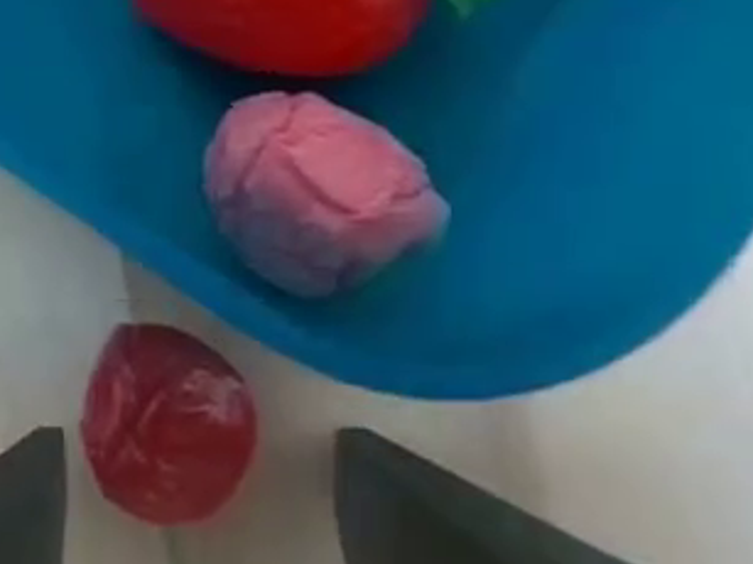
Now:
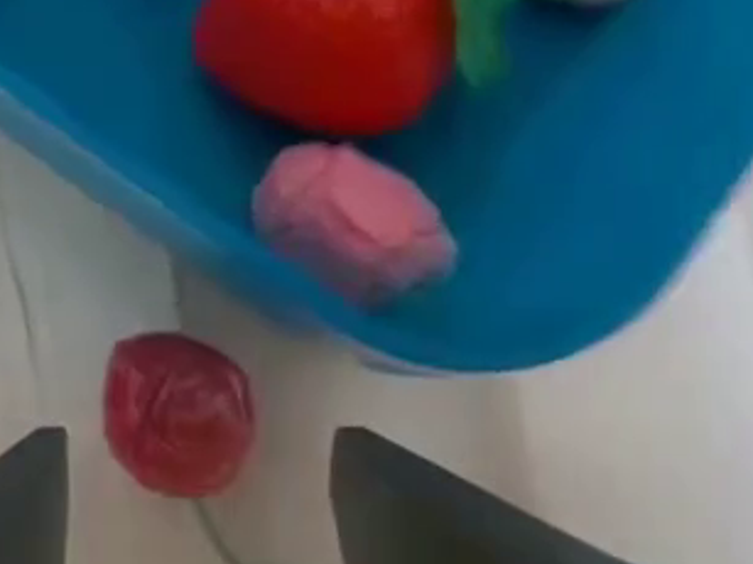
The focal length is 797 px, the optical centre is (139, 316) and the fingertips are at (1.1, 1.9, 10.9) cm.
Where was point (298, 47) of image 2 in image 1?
out of view
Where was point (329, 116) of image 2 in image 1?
[290, 58]
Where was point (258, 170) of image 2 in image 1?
[210, 127]
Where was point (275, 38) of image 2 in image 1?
out of view
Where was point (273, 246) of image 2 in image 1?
[226, 226]
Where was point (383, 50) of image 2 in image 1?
out of view
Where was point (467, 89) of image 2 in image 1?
[452, 11]
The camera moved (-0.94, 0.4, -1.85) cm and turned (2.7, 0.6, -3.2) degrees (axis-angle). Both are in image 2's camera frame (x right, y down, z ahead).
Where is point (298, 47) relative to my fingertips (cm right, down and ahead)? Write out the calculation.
In image 1: out of view, so can't triangulate
Depth by eye ≈ 11.5 cm
Right of the camera = (x − centre x) × depth ÷ focal length = (298 − 139) × 11.5 ÷ 797 = 2.3 cm
Down from the camera = (y − centre y) × depth ÷ focal length = (47 − 316) × 11.5 ÷ 797 = -3.9 cm
From the fingertips = (right, down, depth) − fingertips = (2.3, -3.9, 11.5) − (1.1, 1.9, 10.9) = (1.2, -5.8, 0.6) cm
Between the fingers? no
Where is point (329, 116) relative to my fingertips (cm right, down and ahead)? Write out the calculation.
In image 1: (290, 58)
Lens distortion: small
Without the rotation = (290, 58) rotated by (-2.7, -0.6, 3.2) degrees = (292, 108)
Shift in x = 292 − 329 = -37 px
Pixels from centre = 292 − 139 = 153 px
Depth = (focal length × move right − pixels from centre × move ahead) ÷ shift = (797 × (-0.94) − 153 × (-1.85)) ÷ (-37) = (-749.18 − (-283.05)) ÷ (-37) = -466.13 ÷ (-37) = 12.6 cm
Right of the camera = (x − centre x) × depth ÷ focal length = (329 − 139) × 12.6 ÷ 797 = 3.0 cm
Down from the camera = (y − centre y) × depth ÷ focal length = (116 − 316) × 12.6 ÷ 797 = -3.2 cm
From the fingertips = (right, down, depth) − fingertips = (3.0, -3.2, 12.6) − (1.1, 1.9, 10.9) = (1.9, -5.1, 1.7) cm
Between the fingers? no
